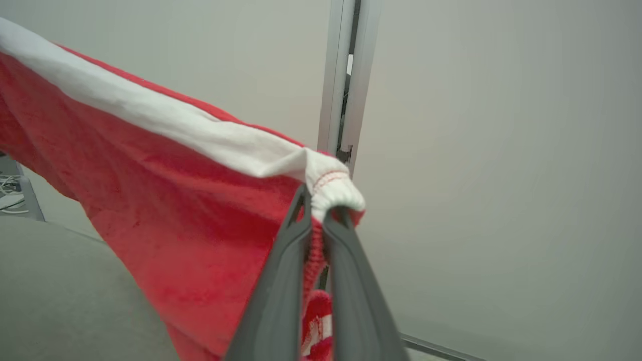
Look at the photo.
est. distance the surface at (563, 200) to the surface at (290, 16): 54.0 centimeters
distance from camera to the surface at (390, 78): 40.2 centimeters
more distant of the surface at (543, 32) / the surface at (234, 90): The surface at (234, 90)
